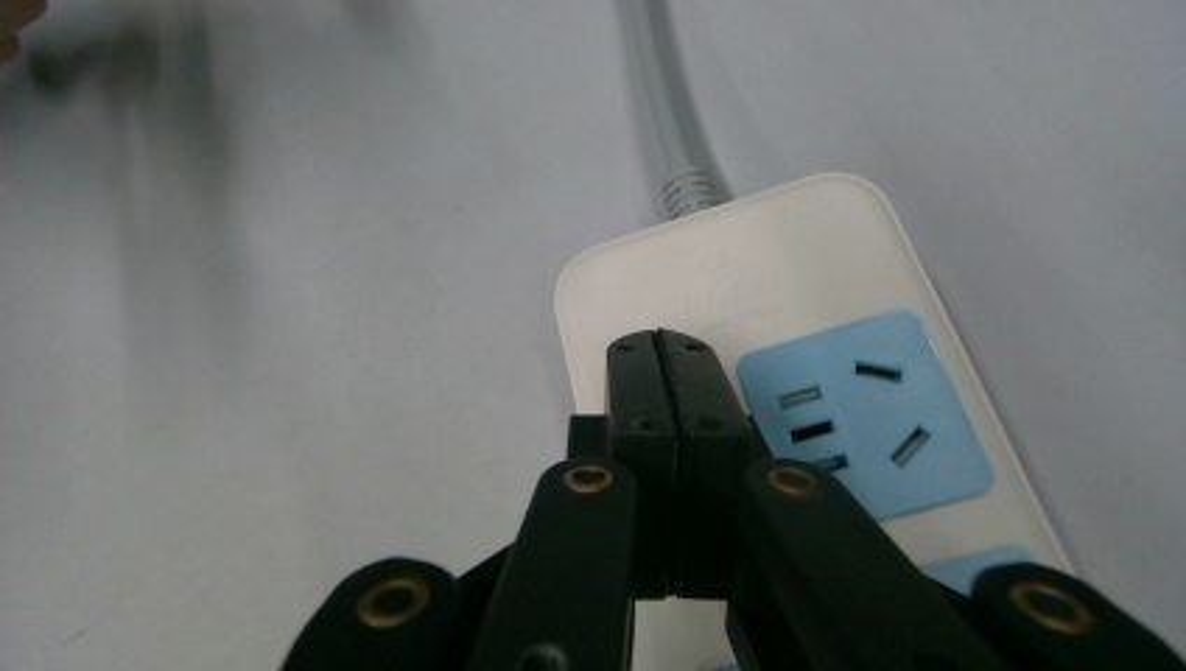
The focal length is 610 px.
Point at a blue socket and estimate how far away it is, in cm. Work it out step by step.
Pixel: (865, 412)
Edge pixels: (834, 329), (896, 515)
Size in pixels = √((896 − 834)² + (515 − 329)²) = 196 px
Physical size ≈ 3.3 cm
Depth = focal length × physical size / size in pixels = 610 × 3.3 / 196 = 10.3 cm
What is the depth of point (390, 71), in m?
0.203
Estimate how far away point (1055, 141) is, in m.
0.143
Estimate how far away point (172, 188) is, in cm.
20.8
